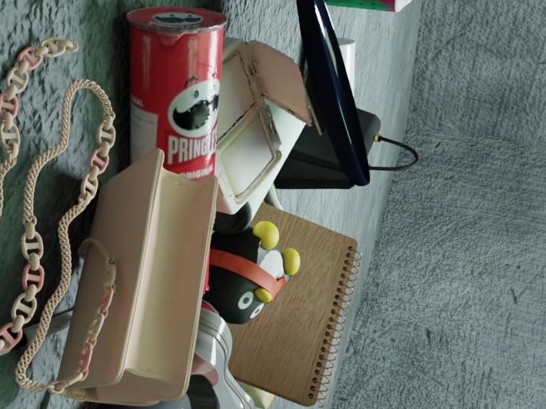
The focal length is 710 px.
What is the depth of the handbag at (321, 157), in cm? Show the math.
Edges: (276, 188), (407, 145)
Real span across the line of sight ~ 18.5 cm
Apparent span = sqrt((407 - 276)**2 + (188 - 145)**2) = 138 px
Distance from the camera = focal length * real span / apparent span = 710 * 18.5 / 138 = 95.2 cm
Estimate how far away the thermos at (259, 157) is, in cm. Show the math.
Edges: (282, 108), (214, 230)
Real span across the line of sight ~ 15.8 cm
Apparent span = sqrt((282 - 214)**2 + (230 - 108)**2) = 140 px
Distance from the camera = focal length * real span / apparent span = 710 * 15.8 / 140 = 80.1 cm
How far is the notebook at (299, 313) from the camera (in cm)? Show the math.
Edges: (312, 221), (268, 391)
Real span across the line of sight ~ 20.6 cm
Apparent span = sqrt((312 - 268)**2 + (391 - 221)**2) = 176 px
Distance from the camera = focal length * real span / apparent span = 710 * 20.6 / 176 = 83.1 cm
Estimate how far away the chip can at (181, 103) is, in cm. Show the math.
Edges: (176, 6), (165, 168)
Real span across the line of sight ~ 12.9 cm
Apparent span = sqrt((176 - 165)**2 + (168 - 6)**2) = 162 px
Distance from the camera = focal length * real span / apparent span = 710 * 12.9 / 162 = 56.5 cm
